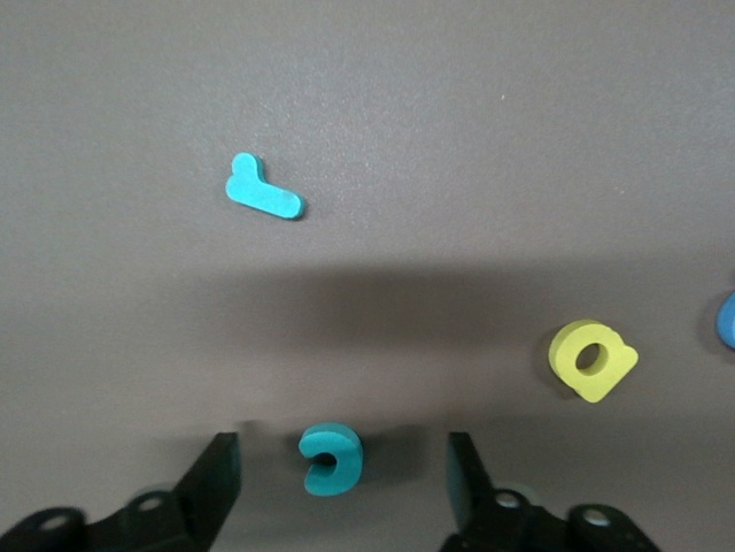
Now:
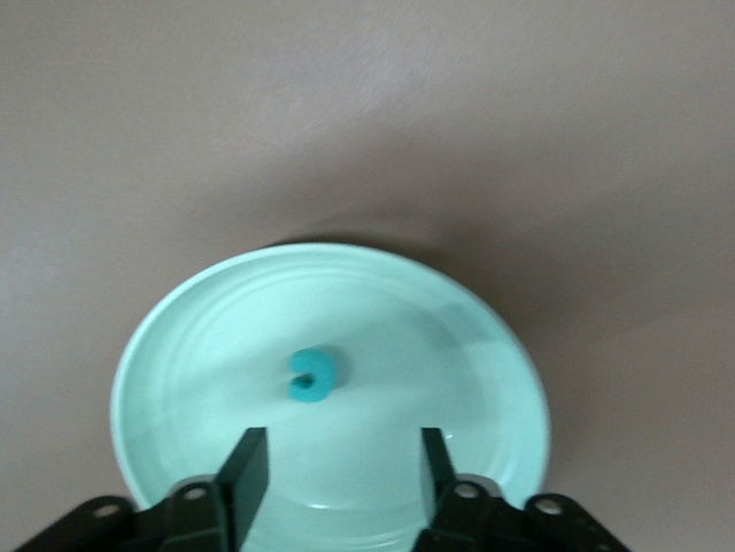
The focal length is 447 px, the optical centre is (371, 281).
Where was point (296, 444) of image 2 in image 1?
out of view
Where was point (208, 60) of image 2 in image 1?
out of view
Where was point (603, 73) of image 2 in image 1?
out of view
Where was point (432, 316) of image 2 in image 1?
out of view
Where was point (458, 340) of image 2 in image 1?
out of view
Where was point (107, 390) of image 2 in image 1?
out of view
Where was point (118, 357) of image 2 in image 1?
out of view
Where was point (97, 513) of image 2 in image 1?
on the gripper
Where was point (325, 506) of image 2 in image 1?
out of view
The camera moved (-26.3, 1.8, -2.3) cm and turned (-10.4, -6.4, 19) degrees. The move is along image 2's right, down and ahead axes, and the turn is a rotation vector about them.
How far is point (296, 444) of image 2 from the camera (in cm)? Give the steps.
Same point in image 1: out of view, so can't triangulate
Estimated depth ≈ 22.2 cm
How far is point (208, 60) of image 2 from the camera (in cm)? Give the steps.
Same point in image 1: out of view, so can't triangulate
Estimated depth ≈ 17.4 cm
